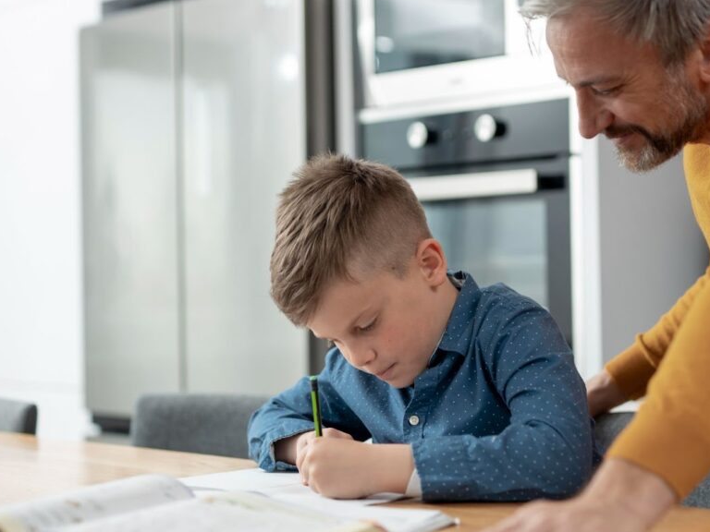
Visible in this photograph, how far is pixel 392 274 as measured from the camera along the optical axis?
1392mm

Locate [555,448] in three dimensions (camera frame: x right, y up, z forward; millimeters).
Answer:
(184, -168, 1137)

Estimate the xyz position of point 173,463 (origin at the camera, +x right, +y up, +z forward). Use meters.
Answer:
(-0.22, -0.24, 1.48)

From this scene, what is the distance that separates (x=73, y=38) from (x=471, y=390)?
2.68 m

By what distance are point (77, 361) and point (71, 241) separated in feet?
1.20

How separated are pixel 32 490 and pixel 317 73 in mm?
1843

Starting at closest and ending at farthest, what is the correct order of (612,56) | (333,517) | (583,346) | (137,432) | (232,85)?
(333,517) → (612,56) → (137,432) → (583,346) → (232,85)

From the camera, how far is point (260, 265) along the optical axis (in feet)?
10.1

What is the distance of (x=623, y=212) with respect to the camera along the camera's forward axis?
2574 mm

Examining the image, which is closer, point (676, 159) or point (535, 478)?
point (535, 478)

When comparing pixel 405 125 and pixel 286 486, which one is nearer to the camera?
pixel 286 486

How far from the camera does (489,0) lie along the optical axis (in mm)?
2667

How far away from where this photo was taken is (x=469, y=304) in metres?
1.39

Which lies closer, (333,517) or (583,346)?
(333,517)

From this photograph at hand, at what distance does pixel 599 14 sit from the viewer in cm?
116

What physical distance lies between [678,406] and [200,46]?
252 cm

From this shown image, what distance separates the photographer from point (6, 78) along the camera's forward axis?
13.1ft

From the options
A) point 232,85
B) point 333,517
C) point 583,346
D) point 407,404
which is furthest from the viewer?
point 232,85

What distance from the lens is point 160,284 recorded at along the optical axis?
3.36 m

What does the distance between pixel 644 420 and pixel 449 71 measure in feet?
6.40

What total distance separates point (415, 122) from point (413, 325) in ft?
4.93

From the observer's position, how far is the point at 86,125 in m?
3.56

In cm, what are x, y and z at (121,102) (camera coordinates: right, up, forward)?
(-64, 45, 344)
